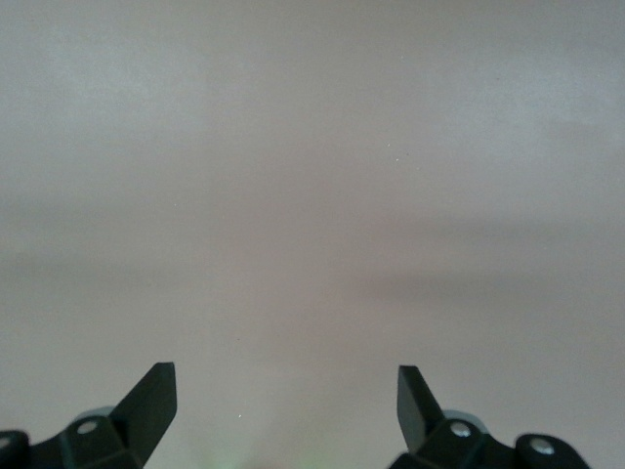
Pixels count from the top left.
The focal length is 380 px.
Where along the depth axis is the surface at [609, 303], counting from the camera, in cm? 58 cm
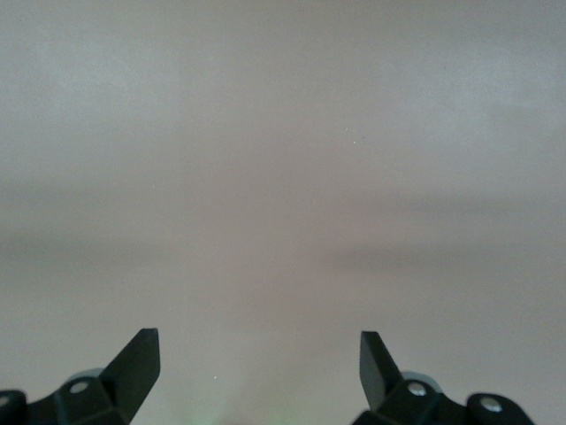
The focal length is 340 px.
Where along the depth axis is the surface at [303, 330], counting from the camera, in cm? 60 cm
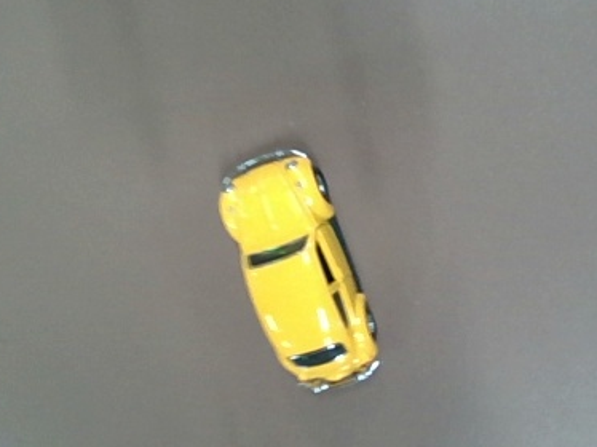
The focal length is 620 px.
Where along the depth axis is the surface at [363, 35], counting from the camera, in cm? 27 cm
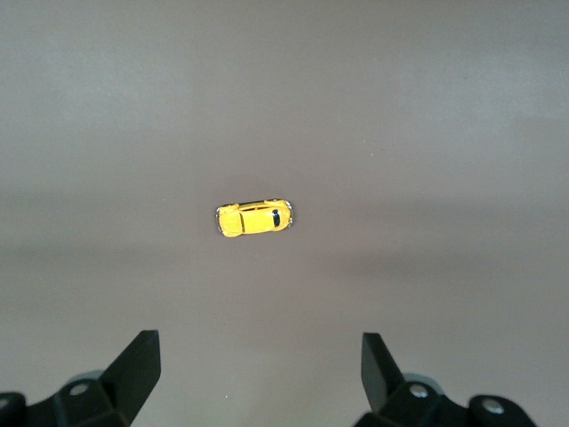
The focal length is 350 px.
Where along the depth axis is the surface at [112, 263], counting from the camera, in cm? 54 cm
